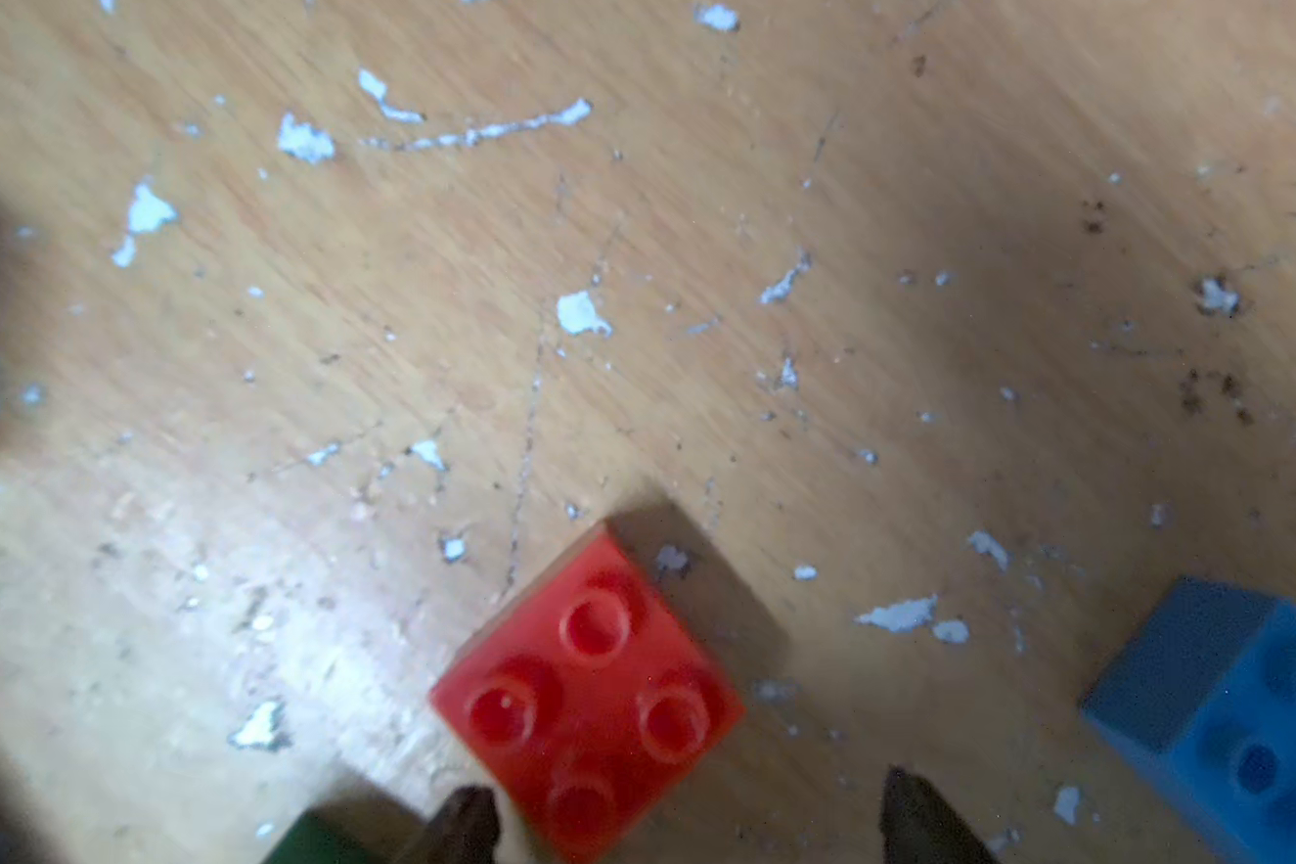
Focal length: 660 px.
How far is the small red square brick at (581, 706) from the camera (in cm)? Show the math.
Physical size ≈ 3.3 cm
Opposite edges: (496, 784), (678, 620)
Size in pixels = √((678 - 496)² + (784 - 620)²) = 245 px
Distance from the camera = focal length · physical size / size in pixels = 660 · 3.3 / 245 = 8.9 cm
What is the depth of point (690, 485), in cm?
11.0
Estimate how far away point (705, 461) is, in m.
0.111
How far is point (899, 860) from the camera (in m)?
0.090
